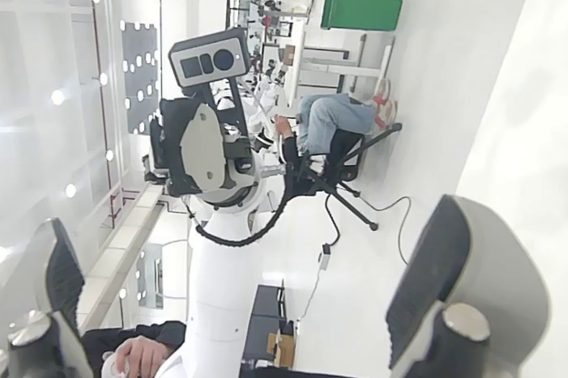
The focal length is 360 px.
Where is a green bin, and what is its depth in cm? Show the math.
Location: (346, 10)
Opposite edges: (323, 8), (398, 18)
Span in the image = √((398 - 323)² + (18 - 8)²) = 76 px
Actual span ≈ 49.6 cm
Distance = focal length · actual span / span in the image = 360 · 49.6 / 76 = 234.9 cm
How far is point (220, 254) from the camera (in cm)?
39.1
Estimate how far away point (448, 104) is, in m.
1.681
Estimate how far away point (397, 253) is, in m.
2.073
